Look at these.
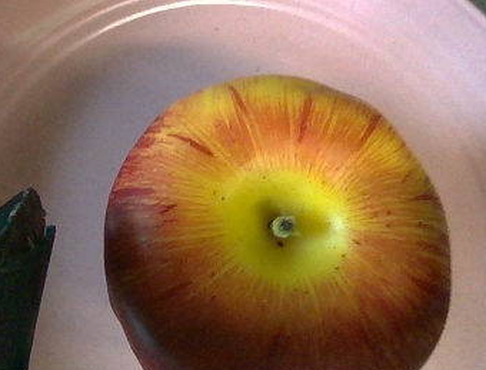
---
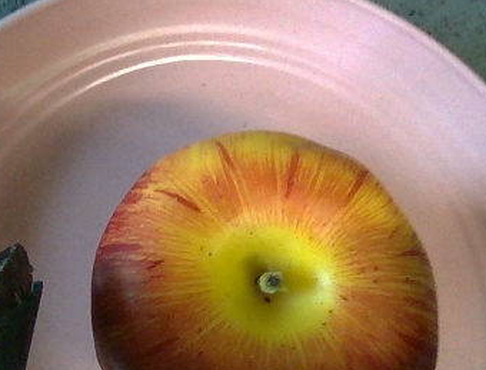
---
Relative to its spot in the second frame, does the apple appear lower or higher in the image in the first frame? higher
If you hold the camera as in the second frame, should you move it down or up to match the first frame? down
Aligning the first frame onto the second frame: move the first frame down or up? down
